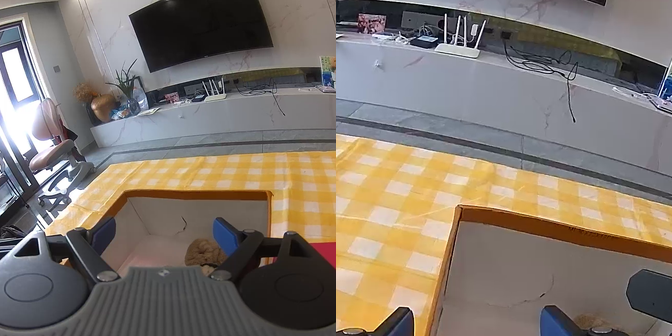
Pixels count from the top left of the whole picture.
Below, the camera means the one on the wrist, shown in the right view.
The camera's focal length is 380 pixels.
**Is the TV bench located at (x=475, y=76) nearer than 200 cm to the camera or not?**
yes

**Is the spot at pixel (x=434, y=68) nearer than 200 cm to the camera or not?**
yes

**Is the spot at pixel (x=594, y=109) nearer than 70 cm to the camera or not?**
no

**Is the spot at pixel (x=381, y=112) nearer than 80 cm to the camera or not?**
no

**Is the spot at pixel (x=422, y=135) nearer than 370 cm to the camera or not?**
yes

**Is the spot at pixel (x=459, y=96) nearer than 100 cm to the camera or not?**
no

